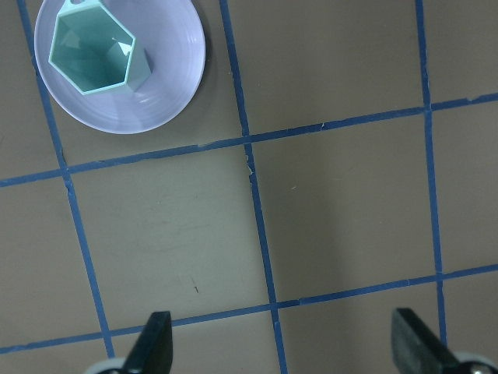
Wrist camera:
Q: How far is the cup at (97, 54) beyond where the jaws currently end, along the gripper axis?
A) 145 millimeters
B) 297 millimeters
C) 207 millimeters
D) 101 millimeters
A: B
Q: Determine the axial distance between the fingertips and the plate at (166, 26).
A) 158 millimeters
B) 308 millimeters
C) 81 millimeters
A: B
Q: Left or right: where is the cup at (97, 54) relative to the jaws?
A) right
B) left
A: B
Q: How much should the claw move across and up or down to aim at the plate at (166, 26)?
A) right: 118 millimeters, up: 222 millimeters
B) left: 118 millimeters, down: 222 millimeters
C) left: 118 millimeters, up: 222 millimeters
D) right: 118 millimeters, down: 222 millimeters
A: C
